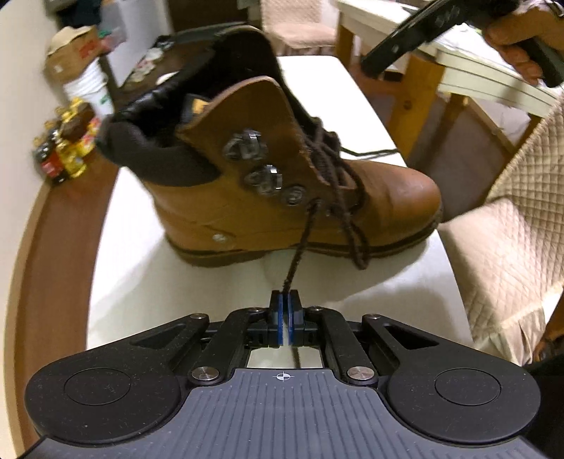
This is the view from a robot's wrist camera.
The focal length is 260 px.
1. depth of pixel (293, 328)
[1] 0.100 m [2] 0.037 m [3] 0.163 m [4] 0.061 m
[1] 0.100 m
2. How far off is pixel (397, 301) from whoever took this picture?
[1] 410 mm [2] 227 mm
[2] 227 mm
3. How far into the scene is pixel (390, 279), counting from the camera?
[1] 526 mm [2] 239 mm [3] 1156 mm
[2] 239 mm
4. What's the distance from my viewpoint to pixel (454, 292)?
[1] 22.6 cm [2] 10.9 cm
[1] 22.6 cm
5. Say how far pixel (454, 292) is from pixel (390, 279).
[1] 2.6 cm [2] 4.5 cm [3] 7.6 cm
[3] 7.6 cm
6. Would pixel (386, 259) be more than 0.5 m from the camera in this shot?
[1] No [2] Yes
[1] No
